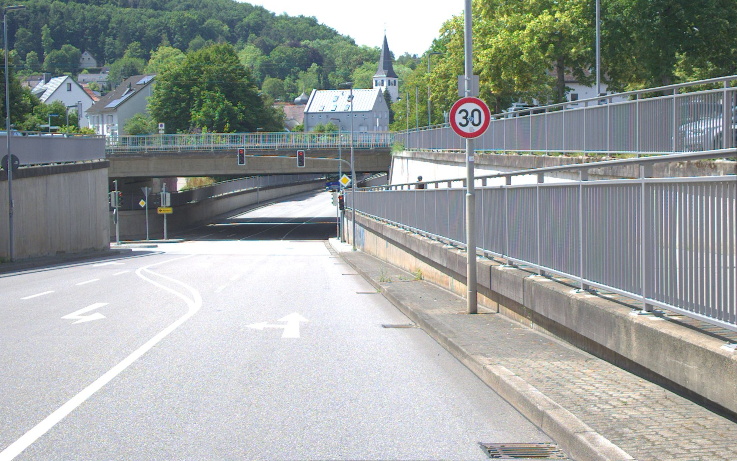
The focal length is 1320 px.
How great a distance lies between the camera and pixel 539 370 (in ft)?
38.9

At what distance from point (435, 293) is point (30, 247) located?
24.8 m

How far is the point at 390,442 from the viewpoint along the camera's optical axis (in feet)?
29.3

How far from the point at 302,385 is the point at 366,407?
1434 millimetres

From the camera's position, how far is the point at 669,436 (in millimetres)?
8289

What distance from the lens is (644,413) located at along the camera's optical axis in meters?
9.17

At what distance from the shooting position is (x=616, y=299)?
12973 millimetres

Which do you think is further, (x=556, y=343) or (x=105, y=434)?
(x=556, y=343)

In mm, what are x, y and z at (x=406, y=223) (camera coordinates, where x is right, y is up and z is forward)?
(1289, 90, 42217)

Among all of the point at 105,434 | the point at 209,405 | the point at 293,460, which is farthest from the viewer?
the point at 209,405

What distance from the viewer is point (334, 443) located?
892cm

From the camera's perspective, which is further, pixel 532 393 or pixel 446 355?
pixel 446 355

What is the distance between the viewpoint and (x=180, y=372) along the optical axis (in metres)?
12.9

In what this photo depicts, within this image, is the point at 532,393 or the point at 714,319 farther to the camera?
the point at 532,393

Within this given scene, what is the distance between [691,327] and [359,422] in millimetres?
2782

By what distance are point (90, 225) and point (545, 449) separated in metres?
50.8

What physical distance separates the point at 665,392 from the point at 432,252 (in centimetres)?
2122

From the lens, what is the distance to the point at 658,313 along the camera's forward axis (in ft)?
35.5

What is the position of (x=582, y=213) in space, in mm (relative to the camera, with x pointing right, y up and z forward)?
(2294, 136, 13912)

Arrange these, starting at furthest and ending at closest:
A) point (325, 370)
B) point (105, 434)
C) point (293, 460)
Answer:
point (325, 370), point (105, 434), point (293, 460)

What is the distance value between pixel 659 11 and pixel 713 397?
2378cm

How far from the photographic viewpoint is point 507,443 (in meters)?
8.96

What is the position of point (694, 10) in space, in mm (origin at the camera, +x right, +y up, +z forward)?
(7724, 5028, 30872)
